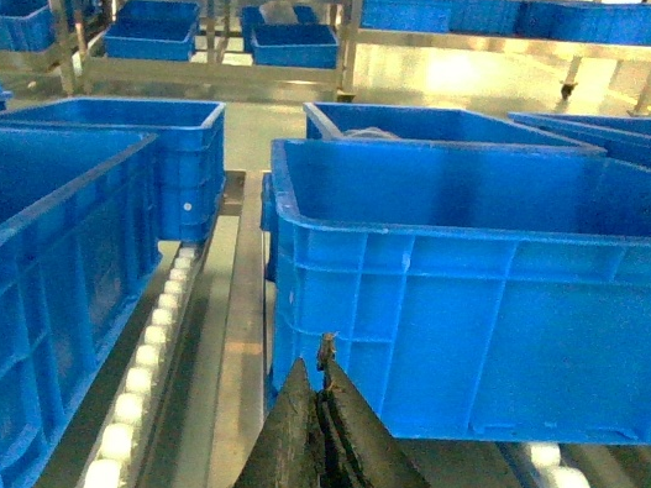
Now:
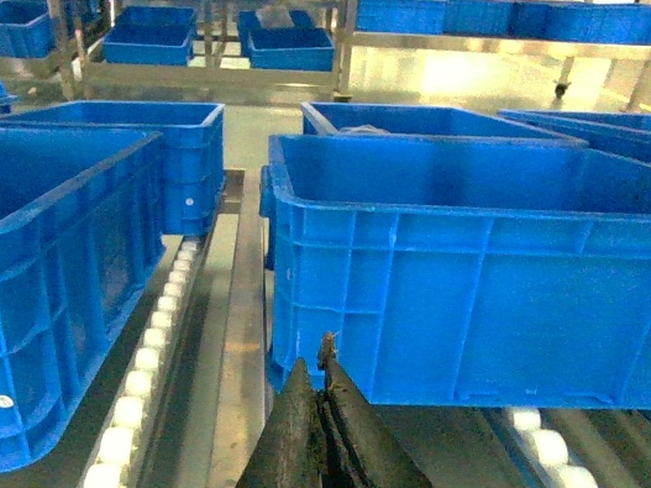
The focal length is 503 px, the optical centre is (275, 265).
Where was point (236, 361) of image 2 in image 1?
[233, 385]
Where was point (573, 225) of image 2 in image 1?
[603, 251]
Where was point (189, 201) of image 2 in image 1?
[187, 206]
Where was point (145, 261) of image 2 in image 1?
[139, 271]
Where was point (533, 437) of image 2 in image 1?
[552, 475]
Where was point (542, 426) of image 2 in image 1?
[563, 463]
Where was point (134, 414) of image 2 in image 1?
[122, 443]
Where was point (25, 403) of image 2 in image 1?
[0, 440]
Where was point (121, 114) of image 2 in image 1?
[119, 112]
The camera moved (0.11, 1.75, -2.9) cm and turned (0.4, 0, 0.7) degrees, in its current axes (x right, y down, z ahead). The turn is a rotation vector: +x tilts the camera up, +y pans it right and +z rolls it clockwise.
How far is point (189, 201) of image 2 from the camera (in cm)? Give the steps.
Same point in image 1: (187, 206)
Lens distortion: small
Without the rotation = (187, 206) rotated by (-0.4, 0, -0.7) degrees = (186, 211)
Shift in y = 211 - 201 = 10 px
Pixels from centre = 211 - 265 = -54 px
Depth = (focal length · move down - pixels from centre · move ahead) / shift = (503 · 1.75 - (-54) · (-2.9)) / 10 = (880.25 - 156.6) / 10 = 723.65 / 10 = 72.4 cm
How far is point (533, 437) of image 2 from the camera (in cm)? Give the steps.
Same point in image 1: (552, 475)
Lens distortion: small
Without the rotation = (552, 475) rotated by (-0.4, 0, -0.7) degrees = (555, 476)
Shift in y = 476 - 437 = 39 px
Pixels from centre = 476 - 265 = 211 px
Depth = (focal length · move down - pixels from centre · move ahead) / shift = (503 · 1.75 - 211 · (-2.9)) / 39 = (880.25 - (-611.9)) / 39 = 1492.15 / 39 = 38.3 cm
